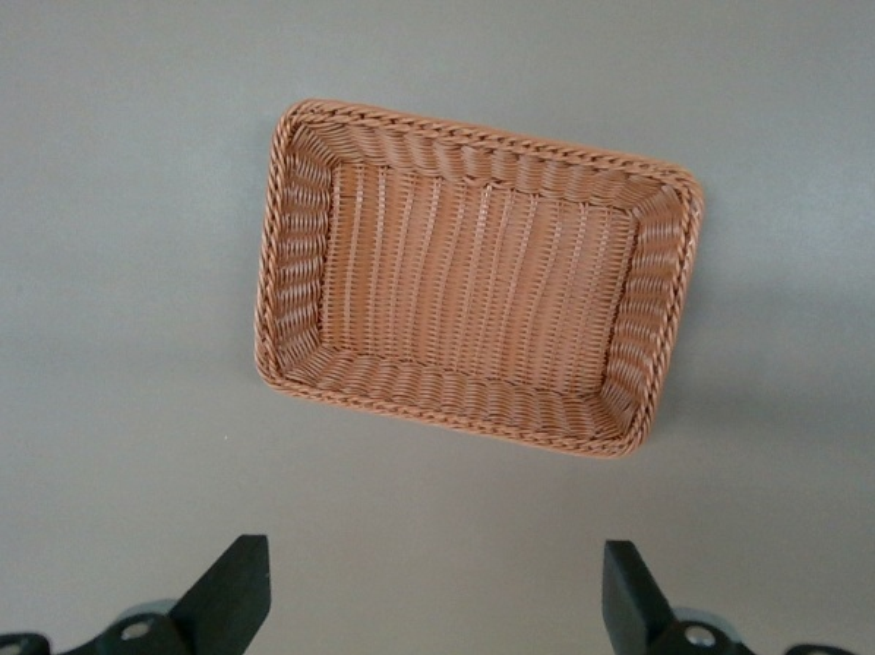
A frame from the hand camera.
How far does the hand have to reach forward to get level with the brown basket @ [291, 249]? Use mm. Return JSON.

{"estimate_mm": 333}

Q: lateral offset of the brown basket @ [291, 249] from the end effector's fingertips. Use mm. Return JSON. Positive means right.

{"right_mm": -145}

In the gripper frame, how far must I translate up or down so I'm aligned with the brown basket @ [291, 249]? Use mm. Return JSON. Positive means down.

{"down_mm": -126}

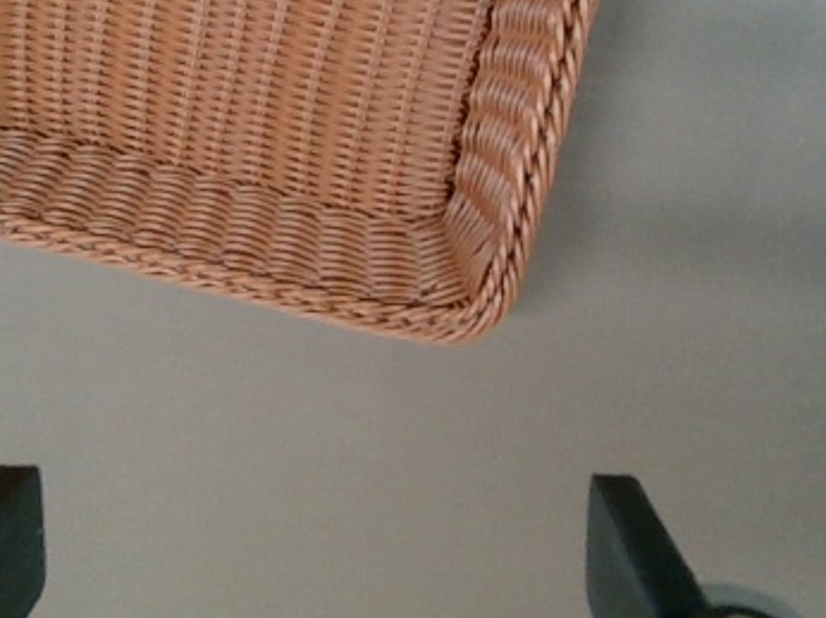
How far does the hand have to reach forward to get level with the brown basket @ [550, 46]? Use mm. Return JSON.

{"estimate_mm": 224}

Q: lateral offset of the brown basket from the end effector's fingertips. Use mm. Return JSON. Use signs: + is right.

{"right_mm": 82}

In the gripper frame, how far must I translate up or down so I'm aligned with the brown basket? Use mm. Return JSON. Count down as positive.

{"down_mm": -95}

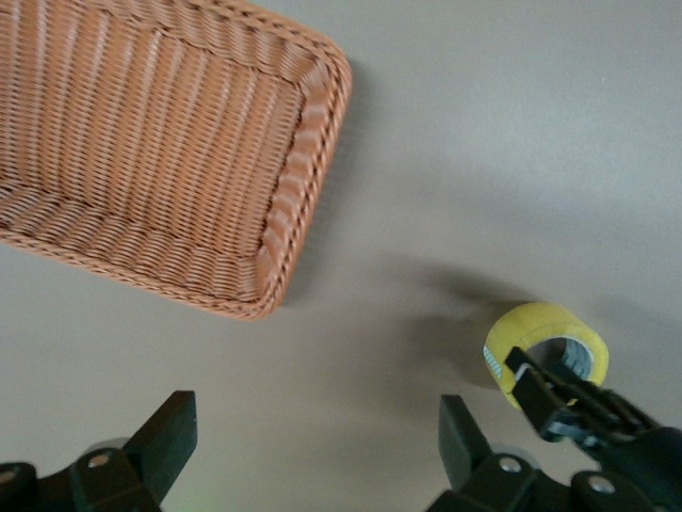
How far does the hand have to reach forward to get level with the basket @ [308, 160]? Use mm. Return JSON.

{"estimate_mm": 183}

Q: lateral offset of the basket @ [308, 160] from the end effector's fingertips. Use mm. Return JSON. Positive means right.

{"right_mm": -19}

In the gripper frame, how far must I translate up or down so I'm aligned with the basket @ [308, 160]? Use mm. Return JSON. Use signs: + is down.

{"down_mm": -128}

